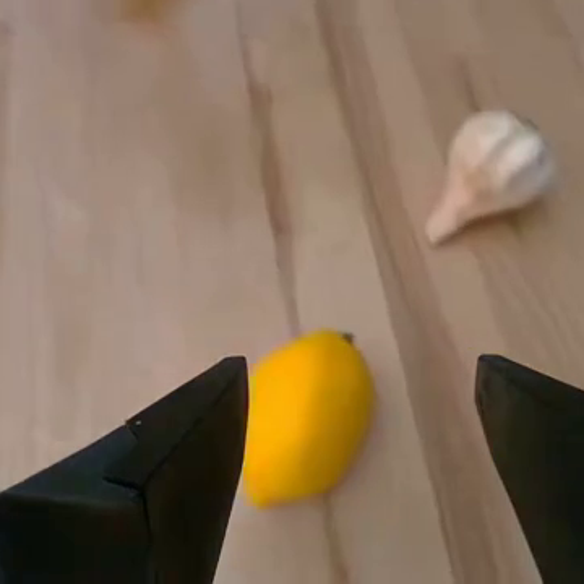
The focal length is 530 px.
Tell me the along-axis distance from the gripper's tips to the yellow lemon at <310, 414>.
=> 6.1 cm
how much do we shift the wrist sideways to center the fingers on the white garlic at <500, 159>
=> 7.0 cm right
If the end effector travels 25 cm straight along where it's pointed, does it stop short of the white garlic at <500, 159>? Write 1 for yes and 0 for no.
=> 0
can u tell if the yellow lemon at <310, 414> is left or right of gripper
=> Left
